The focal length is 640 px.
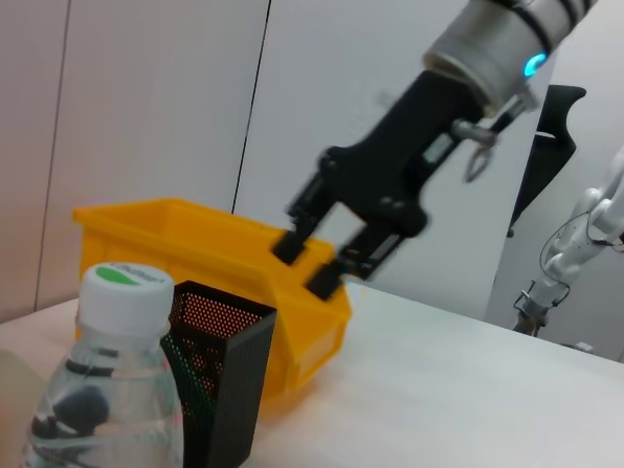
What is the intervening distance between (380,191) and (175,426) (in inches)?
7.21

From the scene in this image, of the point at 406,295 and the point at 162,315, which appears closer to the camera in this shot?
the point at 162,315

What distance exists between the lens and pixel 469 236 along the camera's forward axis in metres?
0.889

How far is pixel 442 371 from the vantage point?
2.181ft

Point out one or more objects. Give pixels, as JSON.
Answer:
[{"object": "yellow bin", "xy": [203, 246]}]

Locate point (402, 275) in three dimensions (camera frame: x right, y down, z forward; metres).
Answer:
(0.131, 0.061, 0.923)

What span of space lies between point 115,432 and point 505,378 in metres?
0.543

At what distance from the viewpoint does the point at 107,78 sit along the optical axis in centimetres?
62.2

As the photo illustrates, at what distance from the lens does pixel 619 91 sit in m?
2.329

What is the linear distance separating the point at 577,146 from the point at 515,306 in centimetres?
72.8

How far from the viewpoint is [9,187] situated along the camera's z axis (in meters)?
0.543

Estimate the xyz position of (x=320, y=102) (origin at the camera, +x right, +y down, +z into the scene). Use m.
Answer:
(0.013, -0.188, 0.909)

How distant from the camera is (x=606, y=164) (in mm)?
2390

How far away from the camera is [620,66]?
231.2cm

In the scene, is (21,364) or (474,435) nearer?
(21,364)

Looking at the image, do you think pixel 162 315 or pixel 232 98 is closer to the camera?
pixel 162 315

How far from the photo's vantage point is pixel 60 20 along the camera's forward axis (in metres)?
0.547

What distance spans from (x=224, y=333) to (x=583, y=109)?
226.6 centimetres
